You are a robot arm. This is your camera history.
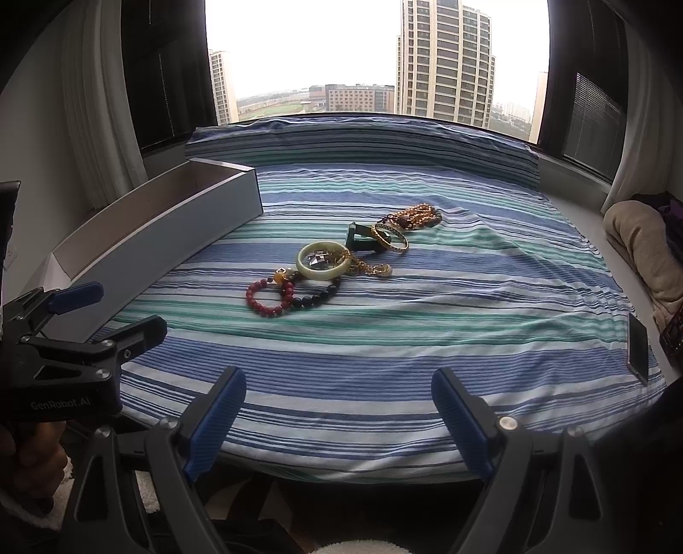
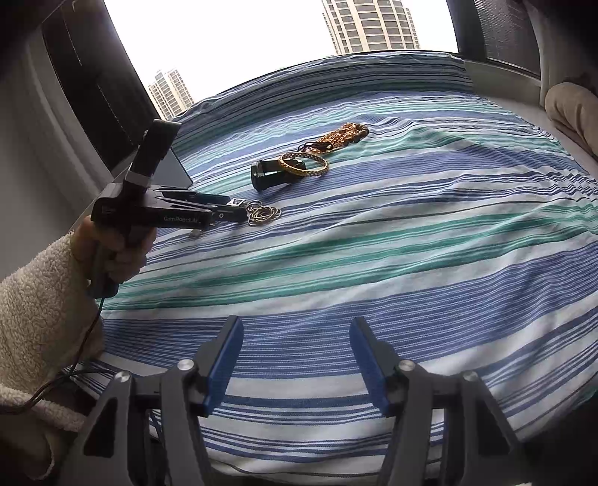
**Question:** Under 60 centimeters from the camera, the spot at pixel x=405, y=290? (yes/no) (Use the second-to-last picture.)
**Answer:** yes

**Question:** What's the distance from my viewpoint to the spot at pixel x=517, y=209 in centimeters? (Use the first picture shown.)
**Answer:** 52.1 centimeters

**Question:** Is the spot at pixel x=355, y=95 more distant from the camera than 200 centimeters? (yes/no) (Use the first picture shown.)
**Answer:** no

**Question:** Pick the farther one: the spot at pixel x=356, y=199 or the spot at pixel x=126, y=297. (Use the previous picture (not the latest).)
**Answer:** the spot at pixel x=356, y=199

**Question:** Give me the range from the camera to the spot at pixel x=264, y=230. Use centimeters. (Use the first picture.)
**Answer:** 45.4 centimeters

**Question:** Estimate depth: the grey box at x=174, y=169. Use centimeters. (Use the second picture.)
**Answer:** 38.4 centimeters

